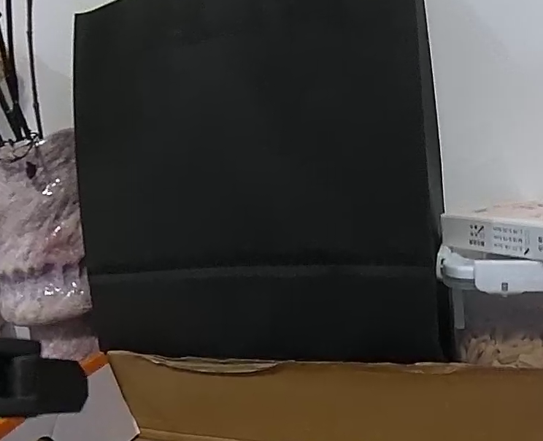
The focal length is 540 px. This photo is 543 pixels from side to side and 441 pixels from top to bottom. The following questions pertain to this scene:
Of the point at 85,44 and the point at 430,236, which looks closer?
the point at 430,236

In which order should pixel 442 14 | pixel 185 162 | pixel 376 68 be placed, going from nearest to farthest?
pixel 376 68
pixel 185 162
pixel 442 14

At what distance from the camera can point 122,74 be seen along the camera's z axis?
359 mm

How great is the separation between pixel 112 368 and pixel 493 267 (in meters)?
0.273

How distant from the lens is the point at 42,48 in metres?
0.518

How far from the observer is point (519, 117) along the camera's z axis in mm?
367

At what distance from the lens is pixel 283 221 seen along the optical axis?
325 mm

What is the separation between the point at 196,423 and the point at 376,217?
190 millimetres

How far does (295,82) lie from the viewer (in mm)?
309

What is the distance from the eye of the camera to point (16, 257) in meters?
0.396

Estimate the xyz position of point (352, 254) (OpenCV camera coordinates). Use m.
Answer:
(0.047, 0.019, 0.309)

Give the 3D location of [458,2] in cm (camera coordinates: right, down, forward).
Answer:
(12.9, -17.0, 37.0)

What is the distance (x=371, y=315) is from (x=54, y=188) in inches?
10.13

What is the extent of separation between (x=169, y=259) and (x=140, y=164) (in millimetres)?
67

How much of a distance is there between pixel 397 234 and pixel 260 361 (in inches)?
4.54

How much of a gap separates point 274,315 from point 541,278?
0.162 meters

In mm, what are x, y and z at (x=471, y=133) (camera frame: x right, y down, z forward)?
(144, -69, 382)

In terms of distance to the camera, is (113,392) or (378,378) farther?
(113,392)

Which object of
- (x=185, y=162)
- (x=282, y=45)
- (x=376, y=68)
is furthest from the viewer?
(x=185, y=162)

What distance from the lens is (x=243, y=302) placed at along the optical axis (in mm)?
342

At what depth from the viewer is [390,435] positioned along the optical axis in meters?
0.301

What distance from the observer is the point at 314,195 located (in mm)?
314

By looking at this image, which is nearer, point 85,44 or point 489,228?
point 489,228
